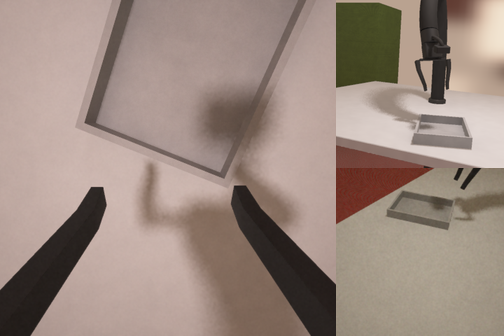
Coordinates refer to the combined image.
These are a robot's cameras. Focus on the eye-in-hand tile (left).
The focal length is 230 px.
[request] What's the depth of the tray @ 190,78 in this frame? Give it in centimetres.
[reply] 24.2
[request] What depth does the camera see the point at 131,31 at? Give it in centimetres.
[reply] 23.8
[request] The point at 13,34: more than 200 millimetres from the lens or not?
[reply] yes
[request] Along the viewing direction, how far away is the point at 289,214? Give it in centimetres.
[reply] 26.6
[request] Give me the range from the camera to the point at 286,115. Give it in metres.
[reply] 0.244
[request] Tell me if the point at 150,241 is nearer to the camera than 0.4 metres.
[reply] yes
